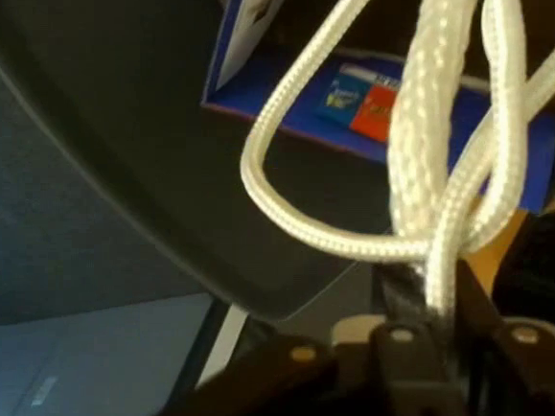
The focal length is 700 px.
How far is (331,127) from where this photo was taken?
0.471 m

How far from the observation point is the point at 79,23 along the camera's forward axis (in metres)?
0.620

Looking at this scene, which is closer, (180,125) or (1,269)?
(180,125)

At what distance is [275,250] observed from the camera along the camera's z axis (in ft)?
2.484

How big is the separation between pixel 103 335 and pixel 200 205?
105.12 inches

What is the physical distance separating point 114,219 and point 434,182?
8.866 feet

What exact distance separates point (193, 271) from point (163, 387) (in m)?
2.170

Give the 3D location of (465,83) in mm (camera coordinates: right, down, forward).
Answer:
(135, -90, 503)

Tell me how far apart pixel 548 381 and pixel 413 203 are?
5.6cm

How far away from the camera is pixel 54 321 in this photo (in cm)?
354.4

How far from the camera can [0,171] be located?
109.44 inches

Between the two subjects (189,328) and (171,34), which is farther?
(189,328)

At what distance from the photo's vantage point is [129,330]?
313.9 cm

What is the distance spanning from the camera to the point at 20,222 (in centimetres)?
300.5

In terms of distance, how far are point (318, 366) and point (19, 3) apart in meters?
0.543

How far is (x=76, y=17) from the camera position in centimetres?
61.5

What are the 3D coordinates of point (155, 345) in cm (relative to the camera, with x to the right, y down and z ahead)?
(-51.1, 57.9, 297.2)

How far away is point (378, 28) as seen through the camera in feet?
1.703

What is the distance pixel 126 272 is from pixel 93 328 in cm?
44.7

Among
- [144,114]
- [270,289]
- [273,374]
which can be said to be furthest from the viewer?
[270,289]

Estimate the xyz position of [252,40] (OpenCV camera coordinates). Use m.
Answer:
(-0.017, -0.114, 0.481)

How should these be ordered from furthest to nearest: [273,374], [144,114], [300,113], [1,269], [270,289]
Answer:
[1,269], [270,289], [144,114], [300,113], [273,374]

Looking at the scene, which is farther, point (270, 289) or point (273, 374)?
point (270, 289)
